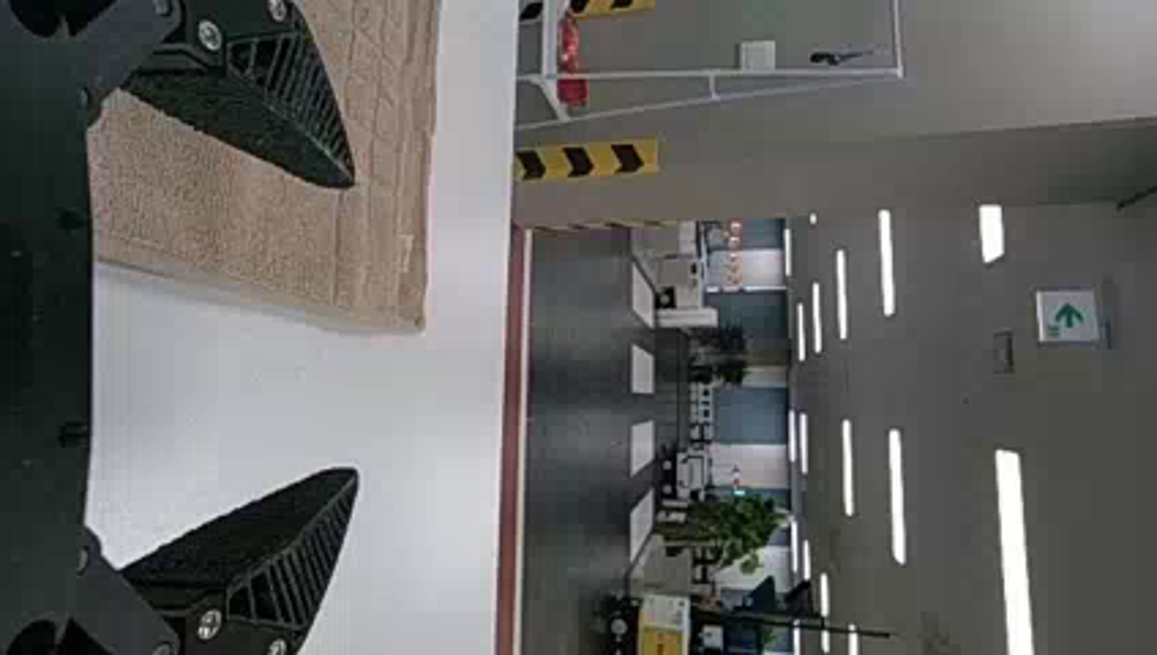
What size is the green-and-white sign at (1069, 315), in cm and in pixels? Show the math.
Real size ≈ 23.3 cm
Edges: (1069, 290), (1069, 342)
Apparent size = 342 − 290 = 52 px
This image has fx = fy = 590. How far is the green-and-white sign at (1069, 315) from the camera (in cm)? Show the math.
Distance from the camera = focal length × real size / apparent size = 590 × 23.3 / 52 = 264.4 cm
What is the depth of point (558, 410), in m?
3.956
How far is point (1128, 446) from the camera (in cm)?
251.9
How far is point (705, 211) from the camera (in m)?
2.768
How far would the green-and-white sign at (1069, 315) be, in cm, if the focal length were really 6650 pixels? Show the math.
Distance from the camera = focal length × real size / apparent size = 6650 × 23.3 / 52 = 2979.7 cm
